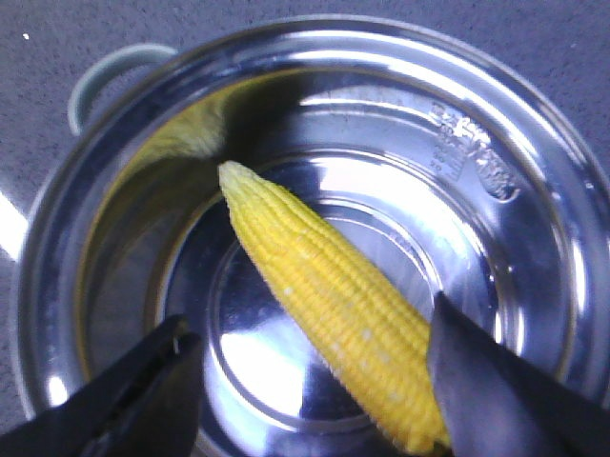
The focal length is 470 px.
**Question:** Side offset from my fingertips to the yellow corn at (324, 285) (millimetres)?
**Answer:** It's 7mm to the right.

**Question:** How far ahead of the fingertips, along the approach axis, is the pot at (534, 124) (millimetres)?
**Answer:** The pot at (534, 124): 99mm.

**Question:** How far is the pot at (534, 124) displaced sideways from the gripper fingers (millimetres)?
**Answer:** My estimate is 92mm to the right.

**Question:** How far forward, along the gripper's axis, is the yellow corn at (324, 285) from the tips of the jaws (millimetres)?
**Answer:** Around 97mm to go.

